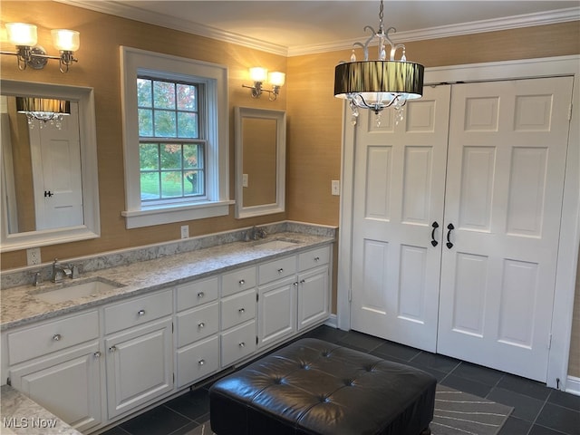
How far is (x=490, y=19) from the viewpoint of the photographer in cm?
330

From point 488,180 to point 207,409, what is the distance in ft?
8.23

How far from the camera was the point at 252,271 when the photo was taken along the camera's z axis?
3512mm

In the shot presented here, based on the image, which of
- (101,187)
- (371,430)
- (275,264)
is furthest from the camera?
(275,264)

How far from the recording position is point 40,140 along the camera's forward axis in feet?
9.19

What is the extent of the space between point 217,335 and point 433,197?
6.38 feet

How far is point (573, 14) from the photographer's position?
3051 millimetres

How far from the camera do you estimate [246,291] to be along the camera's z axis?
3.47m

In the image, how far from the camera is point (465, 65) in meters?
3.50

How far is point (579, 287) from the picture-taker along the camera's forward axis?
127 inches

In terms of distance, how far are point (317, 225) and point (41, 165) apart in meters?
2.38

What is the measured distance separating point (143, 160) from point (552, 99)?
2839mm

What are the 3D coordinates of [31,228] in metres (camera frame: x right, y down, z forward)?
(-1.51, 0.07, 2.79)

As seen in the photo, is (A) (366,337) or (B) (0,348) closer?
(B) (0,348)

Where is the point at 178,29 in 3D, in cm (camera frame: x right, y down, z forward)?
(-80, -135, 344)

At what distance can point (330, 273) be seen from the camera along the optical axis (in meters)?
4.38

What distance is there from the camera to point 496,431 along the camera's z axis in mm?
2846

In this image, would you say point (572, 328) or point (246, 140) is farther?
point (246, 140)

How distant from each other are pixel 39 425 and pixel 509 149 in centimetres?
325

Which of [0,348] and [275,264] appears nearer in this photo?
[0,348]

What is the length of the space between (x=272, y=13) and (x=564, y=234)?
96.9 inches

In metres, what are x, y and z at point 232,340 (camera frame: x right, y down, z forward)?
(-0.41, 0.87, 3.40)

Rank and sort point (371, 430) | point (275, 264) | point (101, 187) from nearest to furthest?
1. point (371, 430)
2. point (101, 187)
3. point (275, 264)
